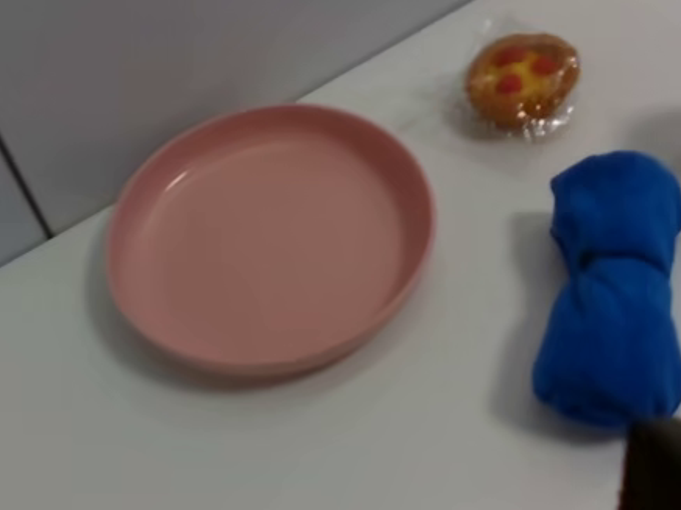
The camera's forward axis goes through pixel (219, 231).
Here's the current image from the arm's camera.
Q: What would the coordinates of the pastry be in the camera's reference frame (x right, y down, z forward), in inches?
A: (7.4, -3.7, 23.5)
